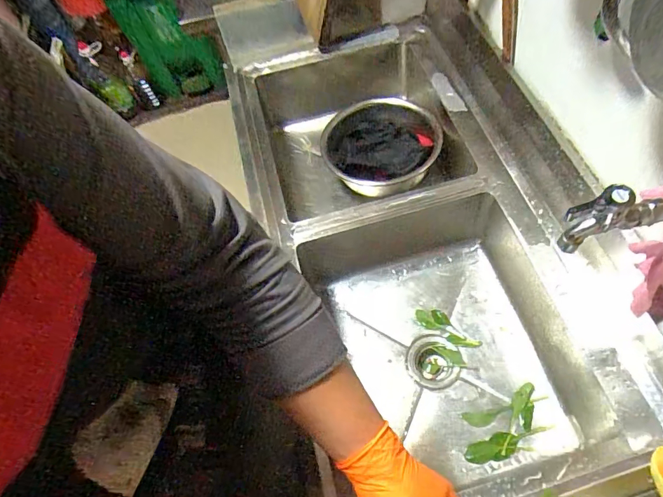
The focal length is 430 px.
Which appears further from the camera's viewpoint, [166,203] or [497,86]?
[497,86]

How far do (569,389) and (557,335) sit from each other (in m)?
0.109

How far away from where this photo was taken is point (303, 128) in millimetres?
1304

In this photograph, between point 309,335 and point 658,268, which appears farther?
point 658,268

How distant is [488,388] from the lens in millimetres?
815

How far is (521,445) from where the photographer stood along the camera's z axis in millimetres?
739

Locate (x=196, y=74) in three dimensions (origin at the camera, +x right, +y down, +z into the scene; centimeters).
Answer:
(-59.6, -77.9, 214.5)

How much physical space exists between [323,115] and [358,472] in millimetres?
1080

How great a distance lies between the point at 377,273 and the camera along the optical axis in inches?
39.58

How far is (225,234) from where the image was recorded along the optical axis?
358 millimetres

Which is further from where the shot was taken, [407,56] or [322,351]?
[407,56]

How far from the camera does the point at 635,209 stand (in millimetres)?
427

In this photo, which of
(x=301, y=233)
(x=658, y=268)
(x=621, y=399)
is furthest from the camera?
(x=301, y=233)

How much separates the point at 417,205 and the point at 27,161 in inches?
26.70

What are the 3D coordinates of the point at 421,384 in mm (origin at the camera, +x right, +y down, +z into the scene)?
(185, 280, 845)

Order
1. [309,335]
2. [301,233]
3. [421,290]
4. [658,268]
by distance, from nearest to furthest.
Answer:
[309,335] < [658,268] < [301,233] < [421,290]

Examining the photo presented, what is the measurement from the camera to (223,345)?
1.225 feet

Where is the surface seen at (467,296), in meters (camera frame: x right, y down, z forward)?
(0.309, 0.109, 0.940)

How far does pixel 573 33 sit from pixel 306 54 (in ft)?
2.136

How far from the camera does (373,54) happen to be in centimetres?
129.1

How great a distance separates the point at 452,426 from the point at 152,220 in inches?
27.13

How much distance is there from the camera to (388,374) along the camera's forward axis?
86.9cm

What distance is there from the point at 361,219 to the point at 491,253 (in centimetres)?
32.8
